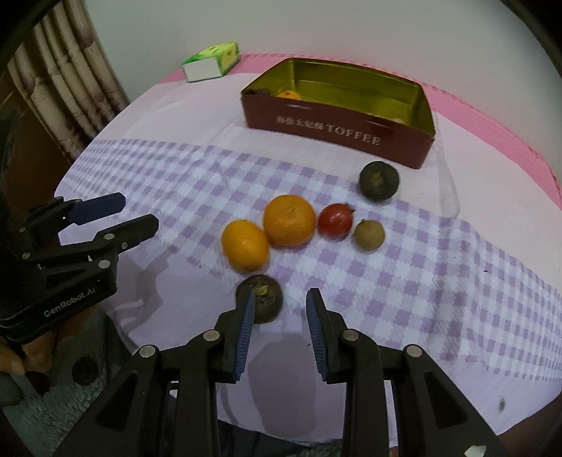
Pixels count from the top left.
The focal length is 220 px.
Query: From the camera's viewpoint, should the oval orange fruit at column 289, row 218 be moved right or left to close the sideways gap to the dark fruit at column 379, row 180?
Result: right
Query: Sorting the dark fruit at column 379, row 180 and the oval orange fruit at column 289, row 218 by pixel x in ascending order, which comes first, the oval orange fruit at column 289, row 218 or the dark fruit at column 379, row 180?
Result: the oval orange fruit
